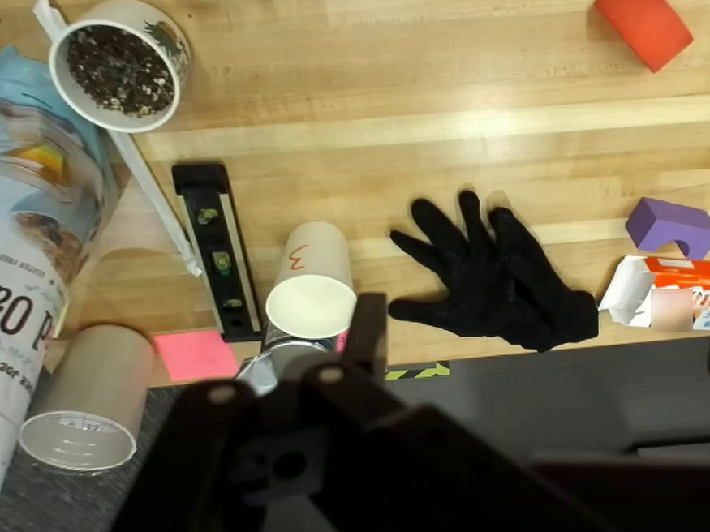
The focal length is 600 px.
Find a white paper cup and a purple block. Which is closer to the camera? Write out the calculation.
White paper cup: at (310, 302), depth ≈ 51.3 cm
Purple block: at (664, 222), depth ≈ 56.6 cm
Depths: 51.3 < 56.6
Closer: white paper cup
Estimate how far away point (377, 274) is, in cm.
62.2
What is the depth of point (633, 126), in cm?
53.9
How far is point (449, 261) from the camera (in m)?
0.58
